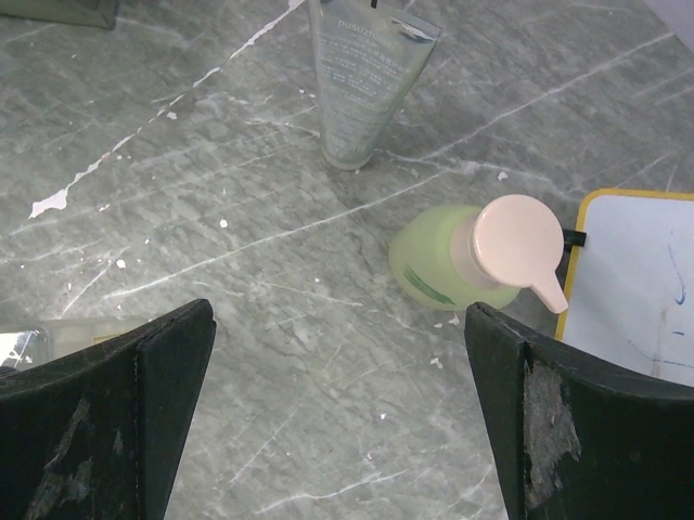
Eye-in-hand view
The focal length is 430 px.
The 3D distance between the translucent tube seen at (358,87) and the surface at (592,237) comes to 252 mm.
For the yellow-green pump bottle seen at (445,260) versus the surface at (654,40), closer to the camera is the yellow-green pump bottle seen at (445,260).
As far as I can tell, the translucent tube seen at (358,87) is 267 mm from the camera.
In terms of distance to the camera, between the surface at (105,103) and the surface at (612,406) the larger belongs to the surface at (105,103).
The depth of the surface at (339,245) is 391 mm.
A straight line from the surface at (598,74) to the yellow-green pump bottle seen at (445,260) would be 324 mm long.
